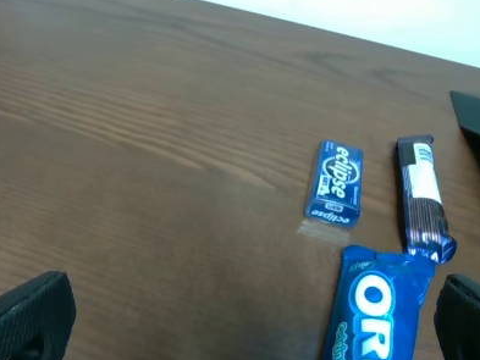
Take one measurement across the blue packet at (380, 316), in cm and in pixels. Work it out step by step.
Actual span: about 4.7 cm
Edges: (332, 306), (416, 324)
Span in pixels = sqrt((416 - 332)^2 + (324 - 306)^2) = 86 px
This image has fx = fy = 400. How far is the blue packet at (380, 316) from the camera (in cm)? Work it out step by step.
Distance from the camera = focal length * actual span / span in pixels = 400 * 4.7 / 86 = 21.9 cm
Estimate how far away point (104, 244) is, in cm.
26.4
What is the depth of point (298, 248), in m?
0.29
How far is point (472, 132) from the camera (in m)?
0.43
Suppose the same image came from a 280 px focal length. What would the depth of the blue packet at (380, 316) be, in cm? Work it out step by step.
Distance from the camera = focal length * actual span / span in pixels = 280 * 4.7 / 86 = 15.3 cm
